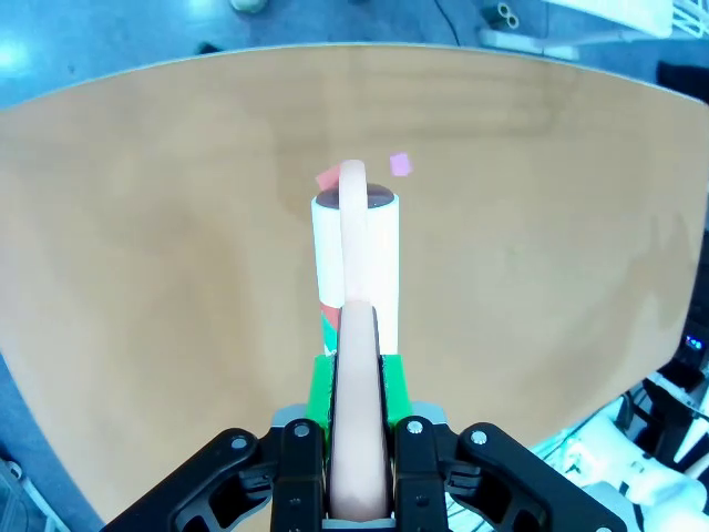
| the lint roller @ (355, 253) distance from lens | 164 millimeters. |
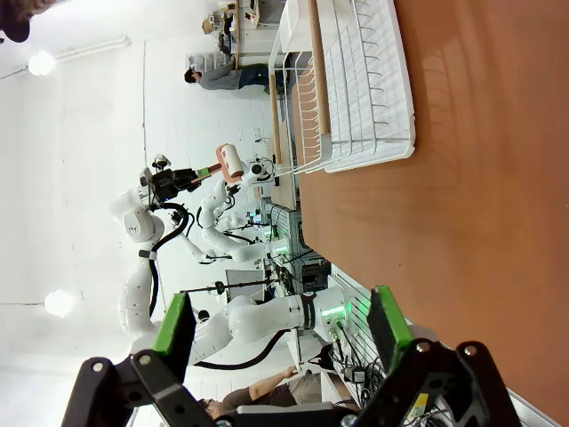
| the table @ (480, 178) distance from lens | 319 millimeters. |
